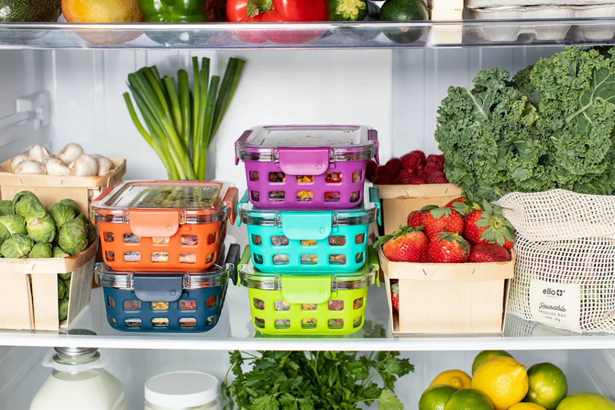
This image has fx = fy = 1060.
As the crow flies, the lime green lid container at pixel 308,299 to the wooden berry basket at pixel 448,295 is six inches.
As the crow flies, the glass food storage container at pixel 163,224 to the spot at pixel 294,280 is six inches.
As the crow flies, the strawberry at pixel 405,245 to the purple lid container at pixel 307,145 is six inches.
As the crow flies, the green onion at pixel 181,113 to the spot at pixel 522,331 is nineteen inches.
